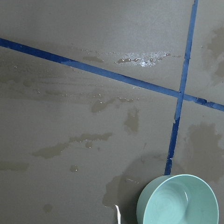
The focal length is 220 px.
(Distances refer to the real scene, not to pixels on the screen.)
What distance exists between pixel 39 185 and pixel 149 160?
6.34 inches

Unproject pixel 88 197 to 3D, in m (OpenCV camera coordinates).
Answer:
(-0.032, 0.117, 0.297)

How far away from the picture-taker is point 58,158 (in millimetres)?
287

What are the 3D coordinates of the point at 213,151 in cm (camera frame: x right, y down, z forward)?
(17.0, 6.7, 36.7)

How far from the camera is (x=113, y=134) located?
31.3cm

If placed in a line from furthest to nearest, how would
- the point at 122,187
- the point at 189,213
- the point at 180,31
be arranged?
the point at 180,31 > the point at 189,213 > the point at 122,187

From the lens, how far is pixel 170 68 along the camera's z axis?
348 millimetres

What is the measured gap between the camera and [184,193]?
336 millimetres

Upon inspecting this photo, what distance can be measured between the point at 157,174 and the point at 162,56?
183 millimetres

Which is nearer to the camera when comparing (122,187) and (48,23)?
(48,23)

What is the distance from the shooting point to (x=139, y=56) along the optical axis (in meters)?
0.332

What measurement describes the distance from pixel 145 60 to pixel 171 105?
3.24 inches

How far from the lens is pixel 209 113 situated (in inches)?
14.51

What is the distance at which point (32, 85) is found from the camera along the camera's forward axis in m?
0.280

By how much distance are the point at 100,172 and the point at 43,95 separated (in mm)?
133

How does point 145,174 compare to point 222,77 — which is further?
point 222,77

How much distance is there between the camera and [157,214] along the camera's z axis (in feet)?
1.058

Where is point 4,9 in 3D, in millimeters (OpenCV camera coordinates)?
(-137, -132, 273)

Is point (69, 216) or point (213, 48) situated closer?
point (69, 216)

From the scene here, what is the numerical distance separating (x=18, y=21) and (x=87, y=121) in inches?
6.28

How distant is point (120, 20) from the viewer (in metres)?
0.324

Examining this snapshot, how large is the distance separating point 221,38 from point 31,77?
323 mm

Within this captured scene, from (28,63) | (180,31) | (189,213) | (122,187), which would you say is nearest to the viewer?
(28,63)
